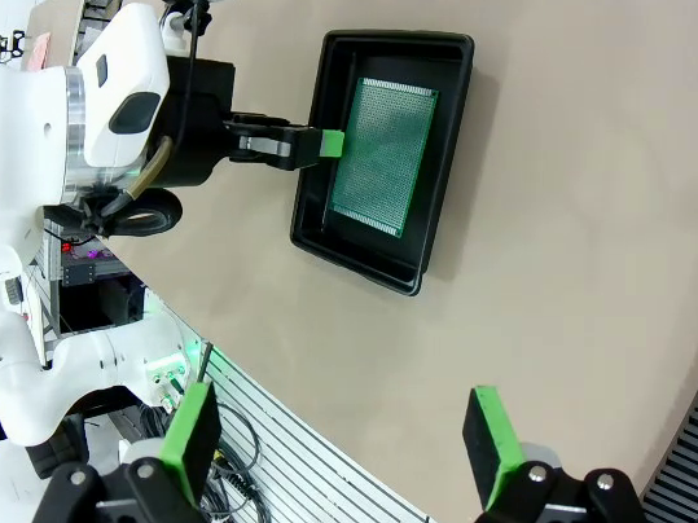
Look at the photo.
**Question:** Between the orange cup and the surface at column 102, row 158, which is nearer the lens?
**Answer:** Not in the image.

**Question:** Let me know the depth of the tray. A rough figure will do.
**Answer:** About 320 millimeters.

